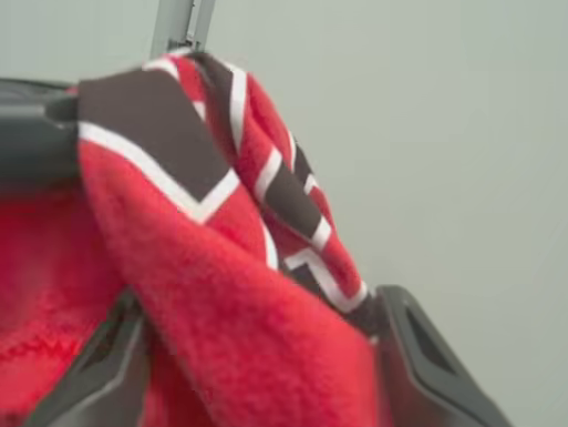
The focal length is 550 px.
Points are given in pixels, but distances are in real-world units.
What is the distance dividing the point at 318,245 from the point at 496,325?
0.57m

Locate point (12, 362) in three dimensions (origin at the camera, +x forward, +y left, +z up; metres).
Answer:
(0.095, 0.050, -0.027)

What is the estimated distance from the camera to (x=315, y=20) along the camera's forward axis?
69.1 centimetres

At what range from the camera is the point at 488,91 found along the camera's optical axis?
59.0cm

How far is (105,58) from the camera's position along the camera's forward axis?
663mm

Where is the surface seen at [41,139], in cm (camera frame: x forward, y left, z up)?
(9.7, 4.4, 1.3)

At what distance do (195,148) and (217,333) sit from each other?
0.114ft

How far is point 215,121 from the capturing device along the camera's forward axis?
11.0cm

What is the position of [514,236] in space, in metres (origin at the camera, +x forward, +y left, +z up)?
(0.599, -0.246, -0.026)

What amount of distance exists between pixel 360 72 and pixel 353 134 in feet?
0.24

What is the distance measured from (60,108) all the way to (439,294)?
609 mm

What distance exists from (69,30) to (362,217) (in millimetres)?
409

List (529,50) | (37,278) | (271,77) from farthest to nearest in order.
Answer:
(271,77), (529,50), (37,278)

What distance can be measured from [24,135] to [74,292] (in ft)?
0.10

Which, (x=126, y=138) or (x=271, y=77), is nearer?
(x=126, y=138)

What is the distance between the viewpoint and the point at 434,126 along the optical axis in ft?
2.06

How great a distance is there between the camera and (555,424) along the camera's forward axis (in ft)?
1.97

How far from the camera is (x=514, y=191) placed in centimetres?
59.1

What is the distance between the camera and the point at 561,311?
0.58 metres

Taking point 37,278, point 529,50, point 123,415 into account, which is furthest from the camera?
point 529,50

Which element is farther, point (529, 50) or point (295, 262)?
point (529, 50)

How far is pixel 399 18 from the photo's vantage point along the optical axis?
62.9cm
